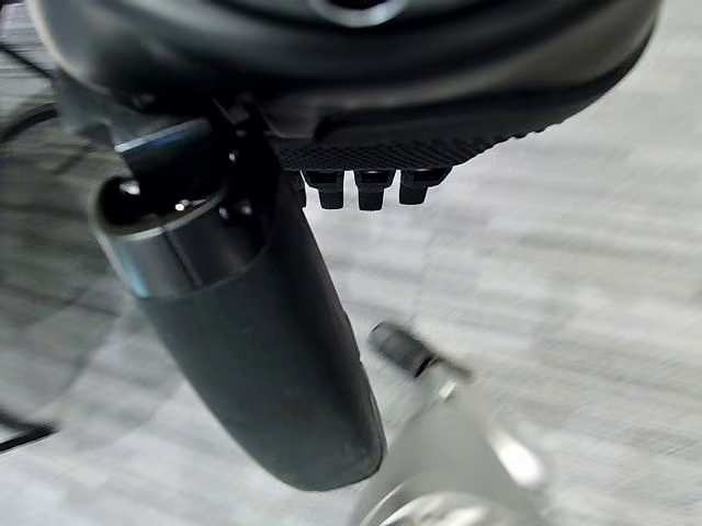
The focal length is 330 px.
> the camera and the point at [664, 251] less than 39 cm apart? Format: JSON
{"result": false}
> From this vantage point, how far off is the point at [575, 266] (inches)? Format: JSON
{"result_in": 22.5}
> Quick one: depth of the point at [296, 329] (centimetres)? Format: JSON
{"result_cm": 5.9}
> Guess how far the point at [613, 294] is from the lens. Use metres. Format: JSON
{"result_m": 0.554}
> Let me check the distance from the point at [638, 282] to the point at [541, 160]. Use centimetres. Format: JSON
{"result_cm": 26.2}
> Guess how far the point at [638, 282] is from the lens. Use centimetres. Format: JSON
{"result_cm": 54.7}
